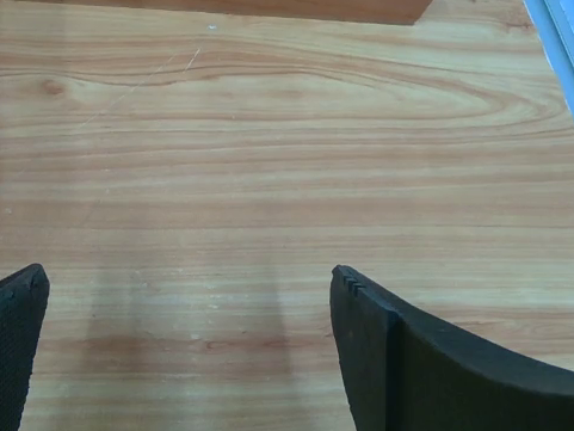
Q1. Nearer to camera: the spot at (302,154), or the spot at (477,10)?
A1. The spot at (302,154)

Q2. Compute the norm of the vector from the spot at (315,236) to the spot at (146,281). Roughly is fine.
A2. 0.07 metres

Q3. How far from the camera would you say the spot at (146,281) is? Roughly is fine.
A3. 0.19 metres

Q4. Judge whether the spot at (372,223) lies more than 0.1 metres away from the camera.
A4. Yes

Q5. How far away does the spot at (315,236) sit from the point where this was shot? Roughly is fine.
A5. 0.22 metres

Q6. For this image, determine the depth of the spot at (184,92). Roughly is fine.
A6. 0.23 metres

